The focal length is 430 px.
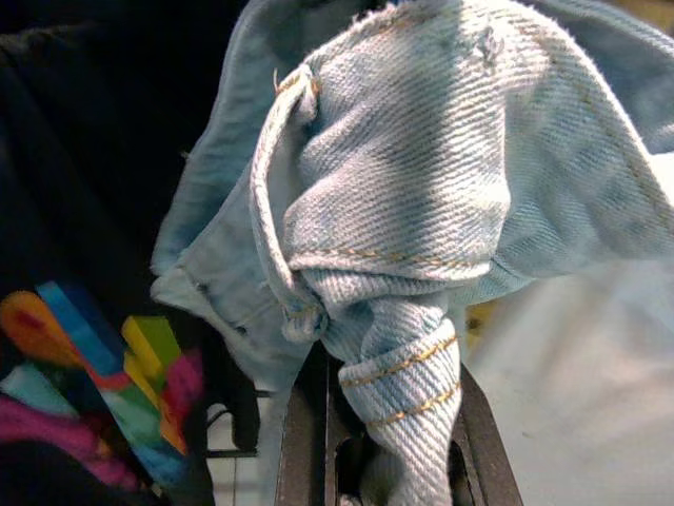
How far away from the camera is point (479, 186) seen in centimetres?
6.4

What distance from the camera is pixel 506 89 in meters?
0.064

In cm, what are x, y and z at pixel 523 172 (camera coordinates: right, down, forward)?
(3.4, -1.4, 7.7)

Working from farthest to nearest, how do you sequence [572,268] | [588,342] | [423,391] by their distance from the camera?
[588,342], [572,268], [423,391]

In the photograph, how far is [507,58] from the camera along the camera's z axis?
0.204 ft

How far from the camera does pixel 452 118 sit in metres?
0.062

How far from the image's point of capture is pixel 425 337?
6.3cm

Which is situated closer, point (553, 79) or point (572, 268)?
point (553, 79)

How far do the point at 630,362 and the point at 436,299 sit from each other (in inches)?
10.15

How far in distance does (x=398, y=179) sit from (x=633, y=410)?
301 mm

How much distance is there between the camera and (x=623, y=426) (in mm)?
283

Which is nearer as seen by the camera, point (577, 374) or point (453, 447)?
point (453, 447)

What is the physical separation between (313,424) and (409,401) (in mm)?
17

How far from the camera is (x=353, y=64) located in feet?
0.219

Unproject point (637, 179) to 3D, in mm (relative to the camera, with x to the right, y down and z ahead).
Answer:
(50, -11, 70)

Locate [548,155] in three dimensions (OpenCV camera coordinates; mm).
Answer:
(37, -16, 74)

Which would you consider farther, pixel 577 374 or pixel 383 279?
pixel 577 374

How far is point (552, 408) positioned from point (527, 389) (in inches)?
0.93

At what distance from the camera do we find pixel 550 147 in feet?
0.239

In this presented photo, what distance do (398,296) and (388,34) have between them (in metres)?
0.040

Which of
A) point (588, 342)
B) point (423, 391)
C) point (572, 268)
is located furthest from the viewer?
point (588, 342)

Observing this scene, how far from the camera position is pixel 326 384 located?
7.3 centimetres
